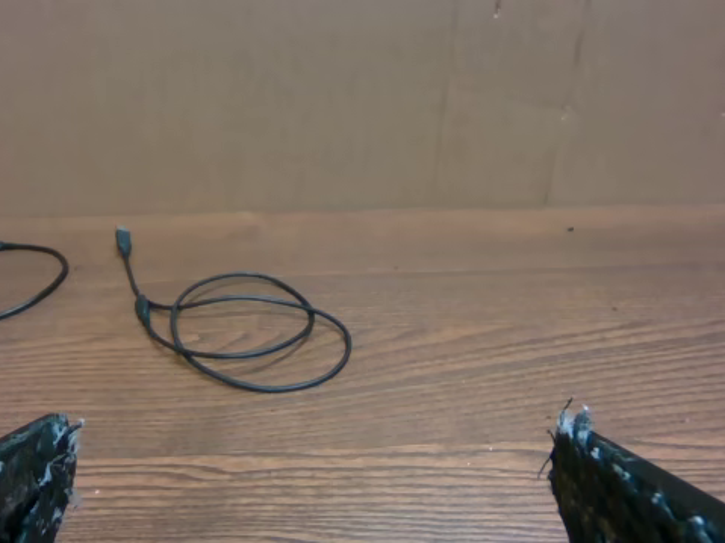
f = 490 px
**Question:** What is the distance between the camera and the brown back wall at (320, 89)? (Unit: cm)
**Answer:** about 55.6 cm

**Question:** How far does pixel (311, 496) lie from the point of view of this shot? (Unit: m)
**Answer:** about 0.272 m

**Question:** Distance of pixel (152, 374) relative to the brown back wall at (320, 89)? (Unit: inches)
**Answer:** about 14.4 in

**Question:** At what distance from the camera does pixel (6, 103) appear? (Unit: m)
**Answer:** about 0.520 m

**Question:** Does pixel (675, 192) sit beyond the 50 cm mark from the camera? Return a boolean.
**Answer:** true

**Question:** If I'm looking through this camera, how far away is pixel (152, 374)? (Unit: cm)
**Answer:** about 34.9 cm

